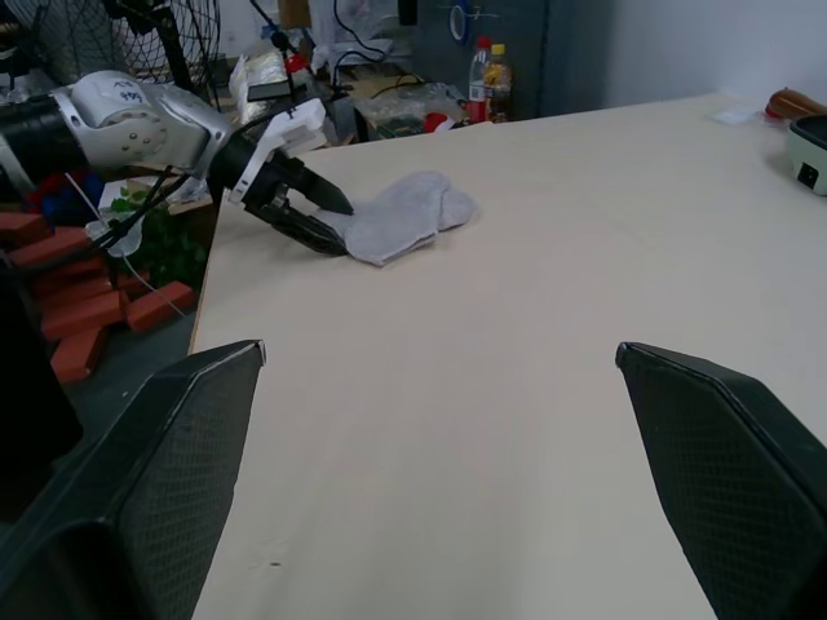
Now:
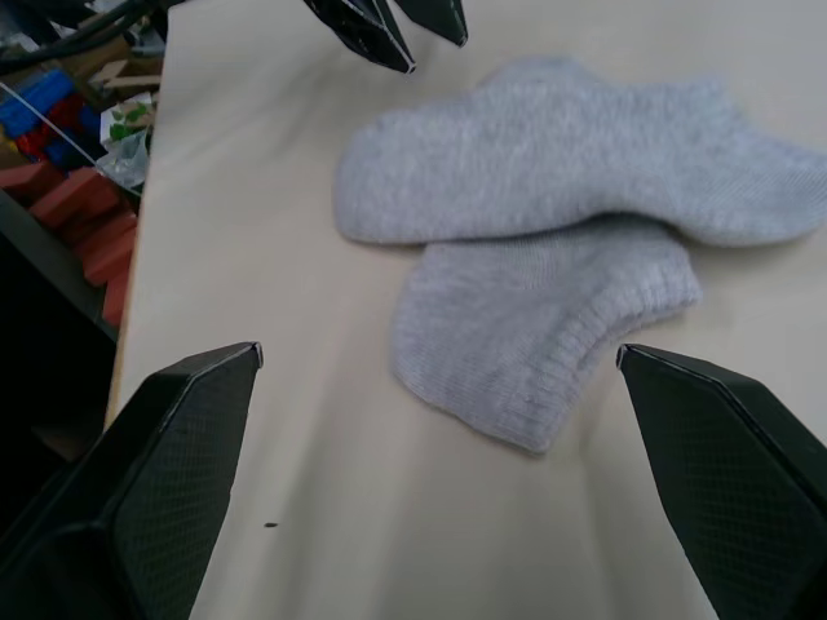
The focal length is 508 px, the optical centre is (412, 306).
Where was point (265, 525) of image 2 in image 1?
[270, 564]
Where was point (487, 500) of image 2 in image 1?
[411, 567]
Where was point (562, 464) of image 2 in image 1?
[455, 552]
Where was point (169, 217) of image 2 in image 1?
[214, 335]
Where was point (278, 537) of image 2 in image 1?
[279, 572]
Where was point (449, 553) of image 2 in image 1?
[384, 593]
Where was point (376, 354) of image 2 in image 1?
[357, 470]
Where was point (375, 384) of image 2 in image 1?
[354, 488]
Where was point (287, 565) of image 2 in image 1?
[283, 589]
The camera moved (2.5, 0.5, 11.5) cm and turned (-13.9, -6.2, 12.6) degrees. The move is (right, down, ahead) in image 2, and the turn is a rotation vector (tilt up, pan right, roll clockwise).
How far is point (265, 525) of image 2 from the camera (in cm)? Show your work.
Match in image 1: (270, 564)
Lens distortion: small
With the camera's turn undone = (270, 564) rotated by (13.9, 6.2, -12.6) degrees = (378, 437)
Shift in x = 378 - 265 = 113 px
Pixels from centre = 378 - 412 = -34 px
Depth = (focal length * move right - pixels from centre * move ahead) / shift = (508 * 2.5 - (-34) * 11.5) / 113 = (1270 - (-391)) / 113 = 1661 / 113 = 14.7 cm
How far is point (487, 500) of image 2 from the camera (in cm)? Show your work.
Match in image 1: (411, 567)
Lens distortion: small
With the camera's turn undone = (411, 567) rotated by (13.9, 6.2, -12.6) degrees = (504, 417)
Shift in y = 417 - 500 = -83 px
Pixels from centre = 417 - 306 = 111 px
Depth = (focal length * move down - pixels from centre * move ahead) / shift = (508 * 0.5 - 111 * 11.5) / (-83) = (254 - 1276.5) / (-83) = -1022.5 / (-83) = 12.3 cm
